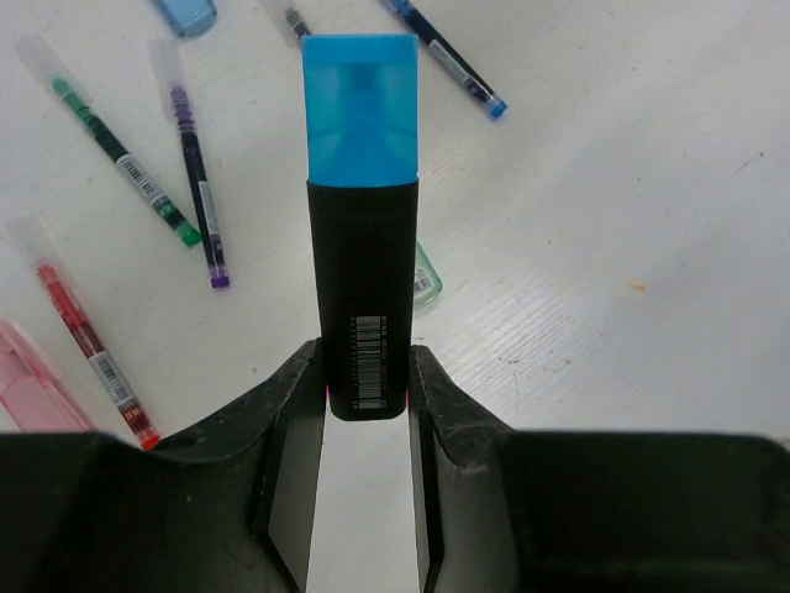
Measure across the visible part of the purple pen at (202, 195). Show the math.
Physical span ≈ 14.4 cm
Edges: (161, 40), (226, 286)
Span in the image = √((226 − 161)² + (286 − 40)²) = 254 px
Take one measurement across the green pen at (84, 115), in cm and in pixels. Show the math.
Physical span ≈ 14.6 cm
Edges: (23, 38), (190, 246)
Span in the image = √((190 − 23)² + (246 − 38)²) = 267 px
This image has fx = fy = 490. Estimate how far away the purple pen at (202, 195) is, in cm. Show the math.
Distance from the camera = focal length × physical span ÷ span in the image = 490 × 14.4 ÷ 254 = 27.8 cm
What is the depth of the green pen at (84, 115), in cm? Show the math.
Distance from the camera = focal length × physical span ÷ span in the image = 490 × 14.6 ÷ 267 = 26.8 cm
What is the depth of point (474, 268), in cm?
28.4
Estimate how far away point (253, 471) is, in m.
0.07
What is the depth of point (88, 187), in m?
0.26
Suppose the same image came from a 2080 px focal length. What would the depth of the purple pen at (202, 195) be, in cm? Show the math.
Distance from the camera = focal length × physical span ÷ span in the image = 2080 × 14.4 ÷ 254 = 117.9 cm
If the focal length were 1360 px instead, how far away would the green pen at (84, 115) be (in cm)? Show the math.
Distance from the camera = focal length × physical span ÷ span in the image = 1360 × 14.6 ÷ 267 = 74.4 cm
